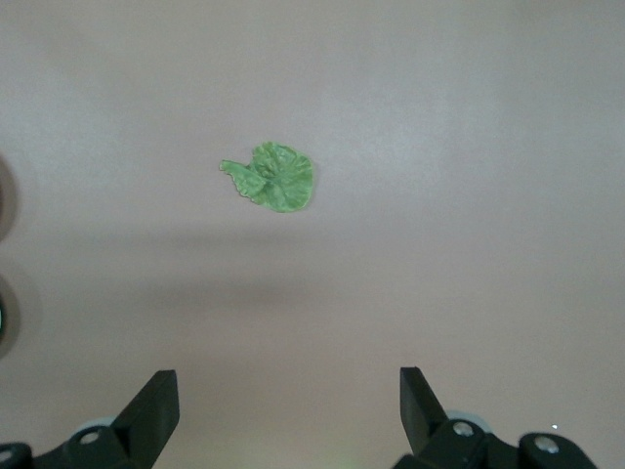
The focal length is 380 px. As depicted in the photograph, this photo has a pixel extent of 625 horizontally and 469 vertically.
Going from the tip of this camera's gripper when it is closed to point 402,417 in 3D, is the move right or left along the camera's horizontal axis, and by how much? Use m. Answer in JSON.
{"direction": "right", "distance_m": 0.045}

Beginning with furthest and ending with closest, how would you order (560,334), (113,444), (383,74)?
(560,334), (383,74), (113,444)

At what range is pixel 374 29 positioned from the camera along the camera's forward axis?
0.567 metres

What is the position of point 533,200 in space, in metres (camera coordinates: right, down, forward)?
(0.351, -0.057, 0.602)

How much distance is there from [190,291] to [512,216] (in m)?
0.539

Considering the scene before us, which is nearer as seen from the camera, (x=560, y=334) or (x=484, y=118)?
(x=484, y=118)

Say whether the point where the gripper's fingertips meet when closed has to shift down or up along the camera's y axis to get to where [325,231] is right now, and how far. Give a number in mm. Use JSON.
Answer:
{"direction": "up", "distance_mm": 68}

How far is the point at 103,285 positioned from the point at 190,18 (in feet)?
1.475

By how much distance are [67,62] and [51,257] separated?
31.2 cm

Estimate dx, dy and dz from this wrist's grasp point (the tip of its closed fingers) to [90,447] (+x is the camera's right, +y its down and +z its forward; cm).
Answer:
(-4.9, -0.4, -6.4)

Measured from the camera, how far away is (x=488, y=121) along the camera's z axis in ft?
1.919

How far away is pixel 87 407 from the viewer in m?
0.658

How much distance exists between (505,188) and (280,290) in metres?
0.398

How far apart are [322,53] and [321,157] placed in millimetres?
157

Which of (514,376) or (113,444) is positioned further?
(514,376)

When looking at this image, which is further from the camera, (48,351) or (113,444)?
(48,351)

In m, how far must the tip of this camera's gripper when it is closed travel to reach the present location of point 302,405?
0.544

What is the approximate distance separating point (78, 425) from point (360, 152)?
680mm

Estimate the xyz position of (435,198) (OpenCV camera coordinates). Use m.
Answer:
(0.192, -0.059, 0.603)

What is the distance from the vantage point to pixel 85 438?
4.02 inches

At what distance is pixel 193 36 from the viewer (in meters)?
0.571

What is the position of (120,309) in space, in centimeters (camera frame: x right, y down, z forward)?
(-32.7, 12.3, 63.2)

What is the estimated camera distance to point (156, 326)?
0.636 m

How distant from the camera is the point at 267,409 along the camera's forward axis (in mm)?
656

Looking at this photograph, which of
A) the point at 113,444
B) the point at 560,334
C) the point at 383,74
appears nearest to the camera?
the point at 113,444

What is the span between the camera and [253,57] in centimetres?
57.5

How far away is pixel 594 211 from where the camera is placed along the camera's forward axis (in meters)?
0.603
